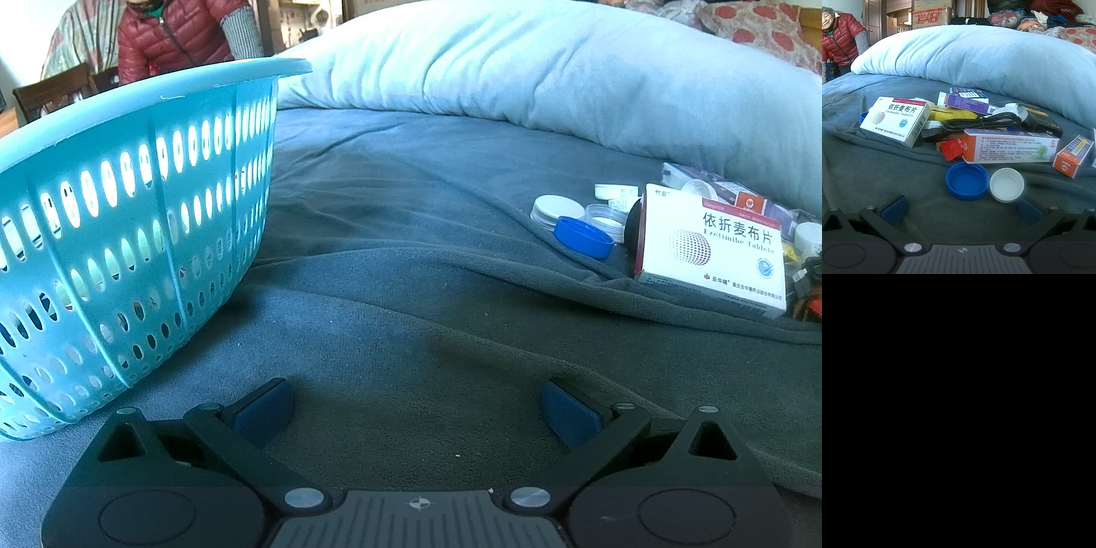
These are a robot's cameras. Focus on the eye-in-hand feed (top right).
Before the grasp: does the blue cap located at [967, 181] fit within a 0.02 m grip aperture?
Answer: no
Give me the depth of the blue cap located at [967, 181].
Answer: ~0.154 m
What is the depth value of the light blue duvet located at [995, 58]?
Answer: ~0.330 m
